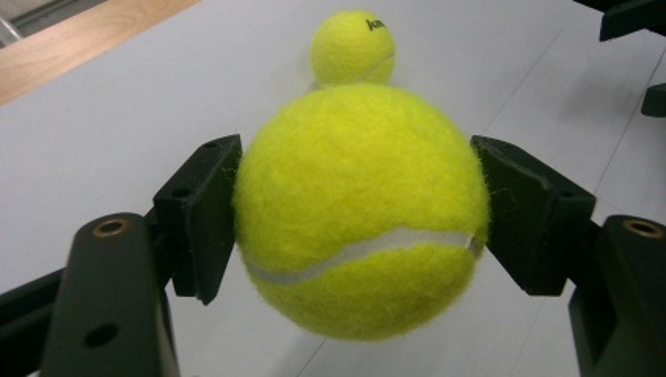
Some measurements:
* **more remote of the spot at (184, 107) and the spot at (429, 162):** The spot at (184, 107).
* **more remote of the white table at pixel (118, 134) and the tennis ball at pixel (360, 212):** The white table.
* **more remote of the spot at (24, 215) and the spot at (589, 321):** The spot at (24, 215).
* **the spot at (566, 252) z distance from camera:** 3.1 inches.
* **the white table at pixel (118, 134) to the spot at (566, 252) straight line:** 11.2 inches.
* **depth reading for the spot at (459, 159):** 3.3 inches.
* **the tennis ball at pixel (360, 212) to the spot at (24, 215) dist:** 9.9 inches.
